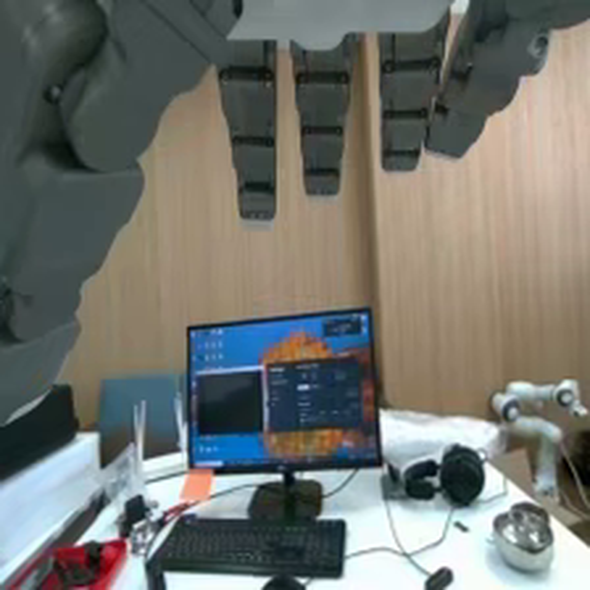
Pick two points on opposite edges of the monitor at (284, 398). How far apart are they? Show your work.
True size ~ 53.7 cm
Edge pixels: (189, 404), (376, 393)
Apparent size = sqrt((376 - 189)**2 + (404 - 393)**2) = 187 px
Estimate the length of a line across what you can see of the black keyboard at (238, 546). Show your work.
True size ~ 43.5 cm
Edge pixels: (165, 544), (344, 550)
Apparent size = sqrt((344 - 165)**2 + (550 - 544)**2) = 179 px
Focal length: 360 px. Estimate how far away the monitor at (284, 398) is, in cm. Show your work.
Distance from the camera = focal length * true size / apparent size = 360 * 53.7 / 187 = 103.4 cm
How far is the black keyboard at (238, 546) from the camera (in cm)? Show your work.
Distance from the camera = focal length * true size / apparent size = 360 * 43.5 / 179 = 87.5 cm
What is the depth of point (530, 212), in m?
2.67
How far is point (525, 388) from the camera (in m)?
2.40
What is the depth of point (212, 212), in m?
2.69
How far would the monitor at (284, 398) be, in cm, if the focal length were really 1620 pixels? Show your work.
Distance from the camera = focal length * true size / apparent size = 1620 * 53.7 / 187 = 465.2 cm
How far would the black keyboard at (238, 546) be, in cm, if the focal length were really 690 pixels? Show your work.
Distance from the camera = focal length * true size / apparent size = 690 * 43.5 / 179 = 167.7 cm
